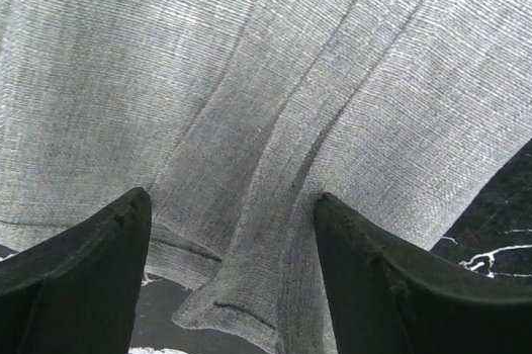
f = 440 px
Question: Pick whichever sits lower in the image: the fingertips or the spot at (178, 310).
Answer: The spot at (178, 310)

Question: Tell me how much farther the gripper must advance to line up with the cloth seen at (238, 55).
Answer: 2.3 cm

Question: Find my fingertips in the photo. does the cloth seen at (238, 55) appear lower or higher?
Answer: Higher

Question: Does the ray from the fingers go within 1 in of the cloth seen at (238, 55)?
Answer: No

